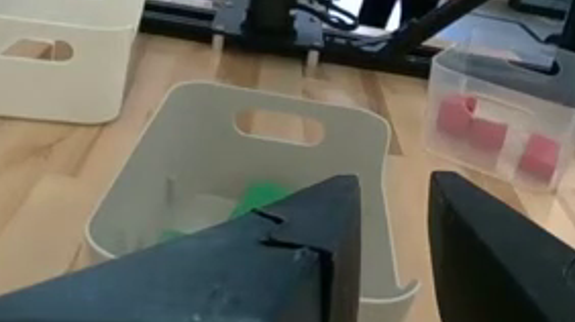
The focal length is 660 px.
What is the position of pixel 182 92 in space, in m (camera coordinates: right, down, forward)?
(-0.065, -0.043, 0.414)

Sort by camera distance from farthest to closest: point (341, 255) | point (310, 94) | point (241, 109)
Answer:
point (310, 94)
point (241, 109)
point (341, 255)

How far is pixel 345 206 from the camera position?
9.2cm

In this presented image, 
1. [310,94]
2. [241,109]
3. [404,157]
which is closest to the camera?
[241,109]

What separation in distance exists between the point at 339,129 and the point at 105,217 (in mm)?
186

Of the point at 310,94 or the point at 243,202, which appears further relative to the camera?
the point at 310,94

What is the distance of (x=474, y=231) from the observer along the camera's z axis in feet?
0.265

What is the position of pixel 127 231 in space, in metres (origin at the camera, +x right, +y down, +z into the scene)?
(-0.077, 0.033, 0.334)

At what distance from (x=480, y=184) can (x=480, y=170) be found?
1.13 inches

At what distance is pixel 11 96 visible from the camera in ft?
1.652

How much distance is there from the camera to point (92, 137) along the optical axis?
512mm

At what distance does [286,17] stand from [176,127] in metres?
0.367

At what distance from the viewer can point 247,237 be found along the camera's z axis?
7.3cm

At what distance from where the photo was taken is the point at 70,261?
382 mm

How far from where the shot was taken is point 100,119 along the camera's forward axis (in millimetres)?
526

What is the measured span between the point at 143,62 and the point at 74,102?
0.166m

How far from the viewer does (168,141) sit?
1.335 feet

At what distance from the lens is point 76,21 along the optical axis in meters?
0.645

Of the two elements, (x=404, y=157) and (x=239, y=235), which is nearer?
(x=239, y=235)

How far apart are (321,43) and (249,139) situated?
331mm

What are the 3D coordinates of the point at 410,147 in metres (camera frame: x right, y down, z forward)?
(0.111, -0.012, 0.589)

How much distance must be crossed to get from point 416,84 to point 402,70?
1.10 inches

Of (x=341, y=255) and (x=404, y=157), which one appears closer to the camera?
(x=341, y=255)
